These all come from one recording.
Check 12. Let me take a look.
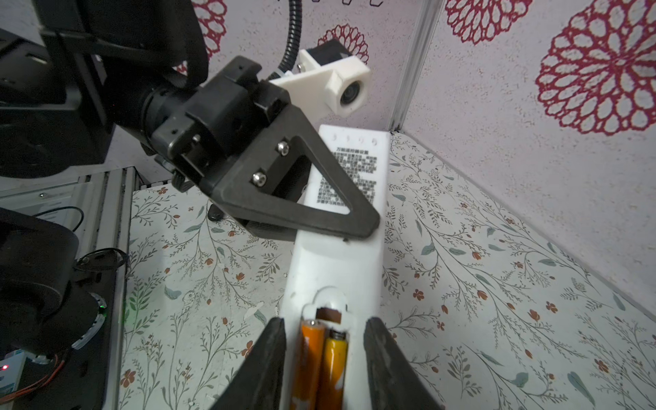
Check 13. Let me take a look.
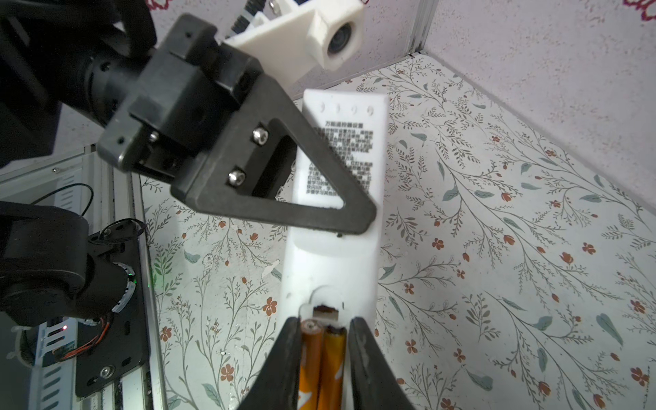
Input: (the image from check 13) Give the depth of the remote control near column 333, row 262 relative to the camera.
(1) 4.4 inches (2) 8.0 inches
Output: 1
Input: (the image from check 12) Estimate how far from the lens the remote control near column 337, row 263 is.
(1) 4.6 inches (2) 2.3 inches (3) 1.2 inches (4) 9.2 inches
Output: 1
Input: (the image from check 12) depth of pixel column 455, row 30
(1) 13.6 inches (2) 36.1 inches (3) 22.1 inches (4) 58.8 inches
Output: 3
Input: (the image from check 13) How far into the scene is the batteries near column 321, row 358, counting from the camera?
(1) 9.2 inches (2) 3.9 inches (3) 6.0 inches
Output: 2
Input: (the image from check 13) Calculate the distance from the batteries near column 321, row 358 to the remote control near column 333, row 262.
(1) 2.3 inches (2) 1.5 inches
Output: 2
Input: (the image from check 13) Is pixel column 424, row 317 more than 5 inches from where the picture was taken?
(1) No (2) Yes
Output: 2
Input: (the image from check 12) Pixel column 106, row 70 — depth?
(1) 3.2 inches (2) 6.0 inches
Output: 2
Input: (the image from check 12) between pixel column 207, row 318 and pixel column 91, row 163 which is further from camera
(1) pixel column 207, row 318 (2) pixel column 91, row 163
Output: 1
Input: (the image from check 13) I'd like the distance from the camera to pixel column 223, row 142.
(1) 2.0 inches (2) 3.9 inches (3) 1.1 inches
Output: 2
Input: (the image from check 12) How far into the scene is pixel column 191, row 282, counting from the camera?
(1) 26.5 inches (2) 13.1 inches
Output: 2
